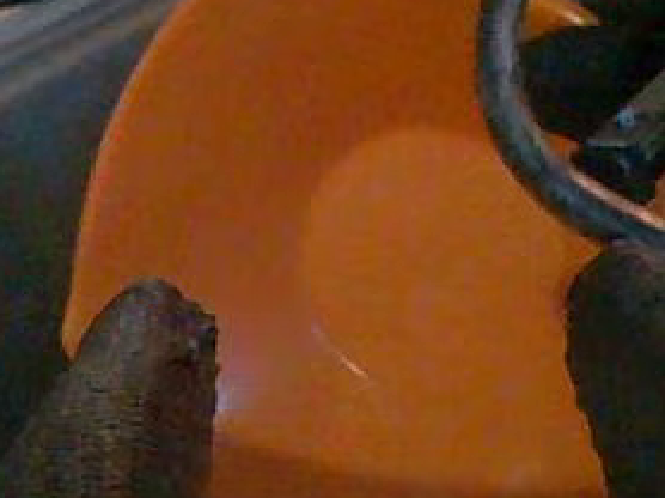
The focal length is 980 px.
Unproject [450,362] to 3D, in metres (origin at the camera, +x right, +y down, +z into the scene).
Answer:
(0.039, 0.037, 0.320)

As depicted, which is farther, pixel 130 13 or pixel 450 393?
pixel 130 13

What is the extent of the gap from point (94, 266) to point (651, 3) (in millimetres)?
182

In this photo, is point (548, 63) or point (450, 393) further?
point (450, 393)

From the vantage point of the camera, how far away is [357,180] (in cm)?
32.6

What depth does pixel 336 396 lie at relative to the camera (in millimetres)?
332

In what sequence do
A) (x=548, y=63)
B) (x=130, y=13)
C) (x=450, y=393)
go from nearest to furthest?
(x=548, y=63) → (x=450, y=393) → (x=130, y=13)

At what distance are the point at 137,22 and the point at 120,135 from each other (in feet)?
0.547

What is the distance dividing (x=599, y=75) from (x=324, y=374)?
6.47 inches

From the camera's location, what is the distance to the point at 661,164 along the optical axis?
169mm

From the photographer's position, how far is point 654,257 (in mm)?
96

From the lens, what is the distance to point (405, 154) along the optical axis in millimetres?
319

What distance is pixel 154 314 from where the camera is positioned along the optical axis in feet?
0.302

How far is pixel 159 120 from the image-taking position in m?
0.306

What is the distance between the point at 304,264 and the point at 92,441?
0.264 metres

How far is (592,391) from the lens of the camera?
9.8cm

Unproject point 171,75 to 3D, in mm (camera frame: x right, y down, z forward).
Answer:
(-50, -54, 300)

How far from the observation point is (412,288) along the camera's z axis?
1.069 feet

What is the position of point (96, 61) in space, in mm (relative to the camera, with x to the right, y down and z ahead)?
(-108, -86, 445)

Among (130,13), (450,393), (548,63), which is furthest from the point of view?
(130,13)

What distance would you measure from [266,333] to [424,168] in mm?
78
